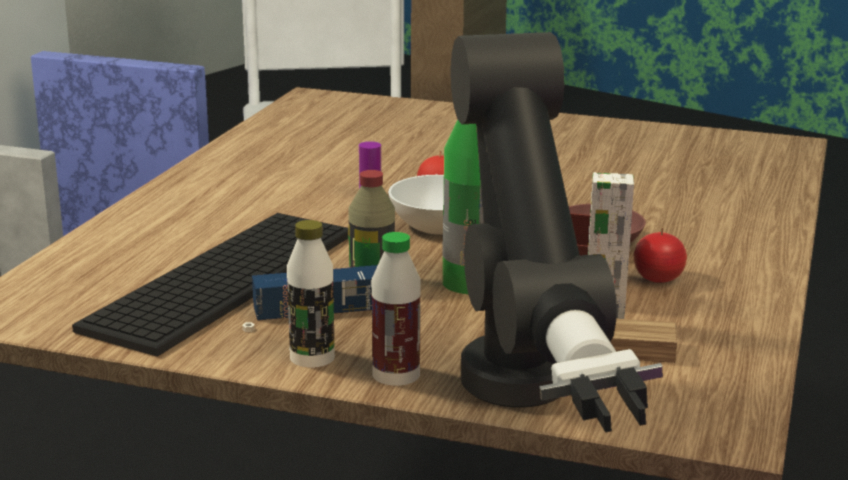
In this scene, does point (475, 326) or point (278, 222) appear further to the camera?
point (278, 222)

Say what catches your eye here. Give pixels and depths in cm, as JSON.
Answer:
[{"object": "keyboard", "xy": [200, 288], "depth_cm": 167.5}, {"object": "box", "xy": [612, 227], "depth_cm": 155.9}]

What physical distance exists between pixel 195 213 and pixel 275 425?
3.215ft

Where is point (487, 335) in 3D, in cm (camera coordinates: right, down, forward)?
(7.0, 10.5, 144.9)

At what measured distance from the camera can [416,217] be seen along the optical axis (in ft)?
6.092

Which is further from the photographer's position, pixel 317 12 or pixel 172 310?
pixel 317 12

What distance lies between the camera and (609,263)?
1577 mm

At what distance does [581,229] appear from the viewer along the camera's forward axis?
174.7cm

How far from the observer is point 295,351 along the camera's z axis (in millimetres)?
1513

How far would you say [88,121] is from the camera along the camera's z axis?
3414 mm

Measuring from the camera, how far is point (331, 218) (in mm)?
1954

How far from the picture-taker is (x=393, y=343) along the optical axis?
1.455 meters

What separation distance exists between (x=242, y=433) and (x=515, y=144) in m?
1.606

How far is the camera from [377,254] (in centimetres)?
168.6

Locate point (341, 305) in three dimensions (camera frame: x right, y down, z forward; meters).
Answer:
(-0.103, 0.082, 1.646)

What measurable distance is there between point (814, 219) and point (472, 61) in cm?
80.4

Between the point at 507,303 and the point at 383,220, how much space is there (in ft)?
1.277

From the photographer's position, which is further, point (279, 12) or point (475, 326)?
point (279, 12)
